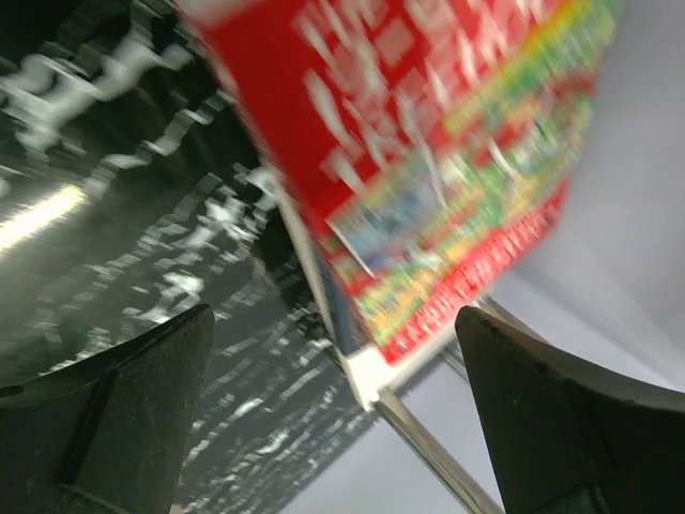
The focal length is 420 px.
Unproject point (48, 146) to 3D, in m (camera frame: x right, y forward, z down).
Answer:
(-0.123, 0.171, -0.048)

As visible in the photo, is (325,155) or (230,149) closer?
(325,155)

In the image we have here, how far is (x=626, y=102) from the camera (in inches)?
11.59

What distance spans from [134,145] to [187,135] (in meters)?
0.026

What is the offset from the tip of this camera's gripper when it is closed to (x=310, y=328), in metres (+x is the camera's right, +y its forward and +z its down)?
(-0.030, 0.250, 0.045)

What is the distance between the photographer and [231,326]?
1.046 feet

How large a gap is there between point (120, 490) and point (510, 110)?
0.155m

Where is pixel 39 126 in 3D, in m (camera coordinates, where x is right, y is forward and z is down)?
(-0.122, 0.165, -0.054)

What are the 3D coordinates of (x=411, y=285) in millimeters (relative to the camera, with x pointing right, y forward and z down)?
(29, 182, 11)

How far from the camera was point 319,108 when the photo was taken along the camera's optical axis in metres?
0.099

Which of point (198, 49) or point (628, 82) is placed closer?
point (198, 49)

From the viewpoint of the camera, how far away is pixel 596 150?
33.5 centimetres

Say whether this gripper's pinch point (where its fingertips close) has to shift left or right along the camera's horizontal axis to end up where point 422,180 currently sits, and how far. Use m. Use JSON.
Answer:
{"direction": "right", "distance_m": 0.028}

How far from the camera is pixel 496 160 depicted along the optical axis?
15.9 cm

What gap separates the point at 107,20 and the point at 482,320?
177 millimetres

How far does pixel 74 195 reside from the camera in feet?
0.620

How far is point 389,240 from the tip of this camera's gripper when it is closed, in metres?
0.032

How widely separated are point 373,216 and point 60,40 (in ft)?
0.443

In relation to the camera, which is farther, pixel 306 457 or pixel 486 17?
pixel 306 457

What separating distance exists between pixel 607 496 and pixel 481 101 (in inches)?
4.29

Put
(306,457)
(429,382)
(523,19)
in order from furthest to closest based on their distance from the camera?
(429,382)
(306,457)
(523,19)

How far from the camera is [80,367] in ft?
0.289

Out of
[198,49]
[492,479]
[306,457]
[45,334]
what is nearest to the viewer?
[198,49]

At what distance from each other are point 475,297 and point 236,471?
1.262ft

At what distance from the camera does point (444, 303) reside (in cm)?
21.6

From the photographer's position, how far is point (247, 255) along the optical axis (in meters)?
0.286

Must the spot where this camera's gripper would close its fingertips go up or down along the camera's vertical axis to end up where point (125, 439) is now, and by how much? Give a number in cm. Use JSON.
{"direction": "down", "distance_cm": 1.8}
